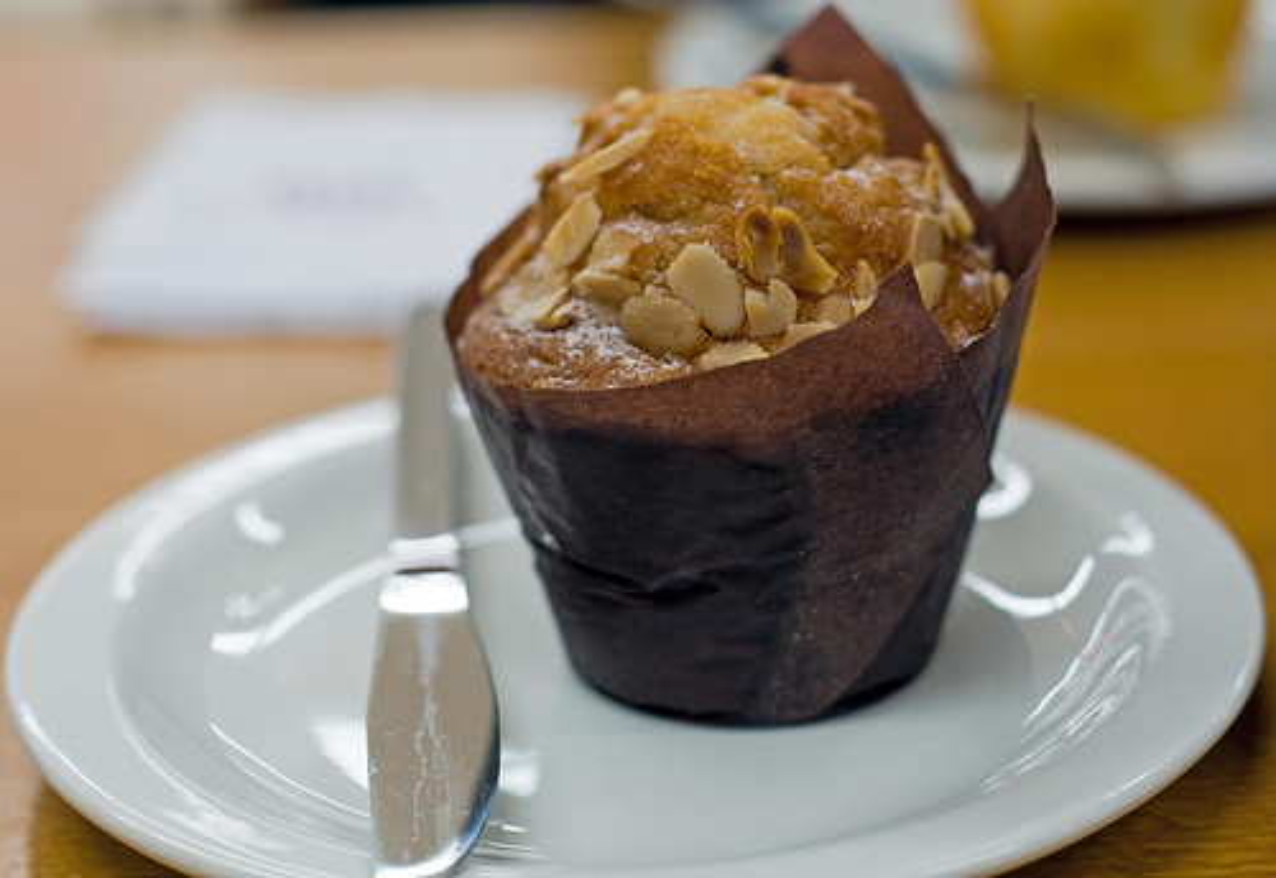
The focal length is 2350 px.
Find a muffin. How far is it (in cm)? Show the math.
Location: (754, 381)
Edges: (697, 718), (825, 14)
Size in the image = sqrt((825 - 697)**2 + (718 - 14)**2) = 716 px
True size ~ 10.4 cm
Depth = focal length * true size / size in the image = 2350 * 10.4 / 716 = 34.1 cm
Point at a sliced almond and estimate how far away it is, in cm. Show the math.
Location: (708, 287)
Edges: (682, 248), (738, 325)
Size in the image = sqrt((738 - 682)**2 + (325 - 248)**2) = 95 px
True size ~ 1.3 cm
Depth = focal length * true size / size in the image = 2350 * 1.3 / 95 = 32.2 cm
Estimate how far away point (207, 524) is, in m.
0.397
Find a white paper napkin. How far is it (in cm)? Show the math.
Location: (312, 210)
Edges: (67, 276), (572, 139)
Size in the image = sqrt((572 - 67)**2 + (276 - 139)**2) = 523 px
True size ~ 14.1 cm
Depth = focal length * true size / size in the image = 2350 * 14.1 / 523 = 63.4 cm
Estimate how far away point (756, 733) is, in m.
0.350
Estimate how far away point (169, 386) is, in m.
0.511
